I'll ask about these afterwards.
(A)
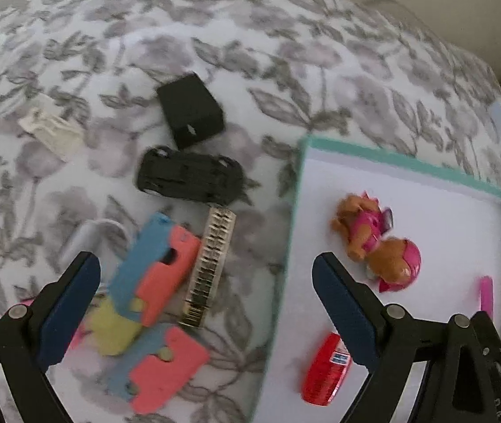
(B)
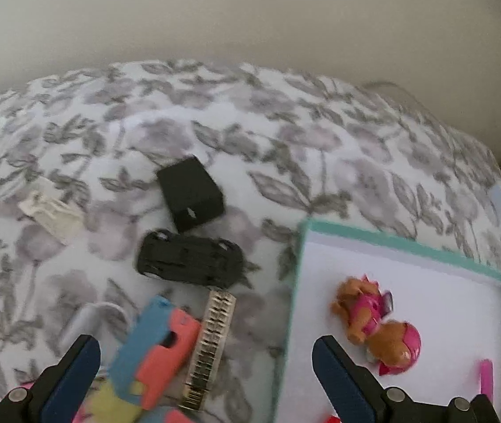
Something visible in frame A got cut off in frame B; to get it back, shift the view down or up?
Down

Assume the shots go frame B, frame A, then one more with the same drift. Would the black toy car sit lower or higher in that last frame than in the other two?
Higher

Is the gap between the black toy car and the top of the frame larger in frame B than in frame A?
Yes

